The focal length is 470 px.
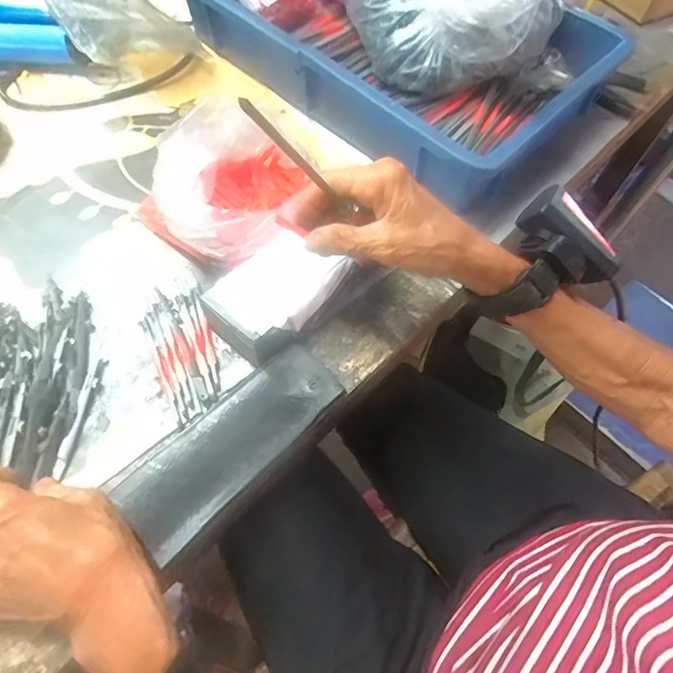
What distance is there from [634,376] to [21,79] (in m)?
0.645

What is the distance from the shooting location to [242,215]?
0.359m

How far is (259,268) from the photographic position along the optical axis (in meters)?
0.362

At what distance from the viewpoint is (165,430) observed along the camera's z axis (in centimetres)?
34.3

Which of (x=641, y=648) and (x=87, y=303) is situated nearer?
(x=641, y=648)

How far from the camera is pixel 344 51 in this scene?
1.622 feet

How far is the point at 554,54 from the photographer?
0.467 metres

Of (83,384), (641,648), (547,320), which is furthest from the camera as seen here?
(83,384)

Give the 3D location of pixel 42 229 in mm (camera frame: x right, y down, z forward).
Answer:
(-254, -93, 431)

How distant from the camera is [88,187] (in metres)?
0.459

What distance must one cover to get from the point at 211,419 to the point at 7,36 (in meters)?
0.466

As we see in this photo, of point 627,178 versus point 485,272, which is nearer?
point 485,272

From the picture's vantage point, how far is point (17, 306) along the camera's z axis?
1.252 ft

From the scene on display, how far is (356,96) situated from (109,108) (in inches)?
10.41

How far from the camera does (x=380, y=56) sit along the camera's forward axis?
437 mm

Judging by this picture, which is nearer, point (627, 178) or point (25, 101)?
point (25, 101)

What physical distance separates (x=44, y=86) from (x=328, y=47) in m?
0.300

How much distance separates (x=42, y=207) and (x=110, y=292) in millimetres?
119

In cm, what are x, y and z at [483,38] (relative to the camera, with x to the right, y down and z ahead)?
(12.6, -25.2, 39.7)

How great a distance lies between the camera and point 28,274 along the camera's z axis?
40.3 centimetres

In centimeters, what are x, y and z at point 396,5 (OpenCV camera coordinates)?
(5.4, -29.1, 41.8)

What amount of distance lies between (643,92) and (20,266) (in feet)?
2.330

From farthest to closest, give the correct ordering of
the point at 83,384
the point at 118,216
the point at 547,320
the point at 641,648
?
the point at 118,216 → the point at 83,384 → the point at 547,320 → the point at 641,648
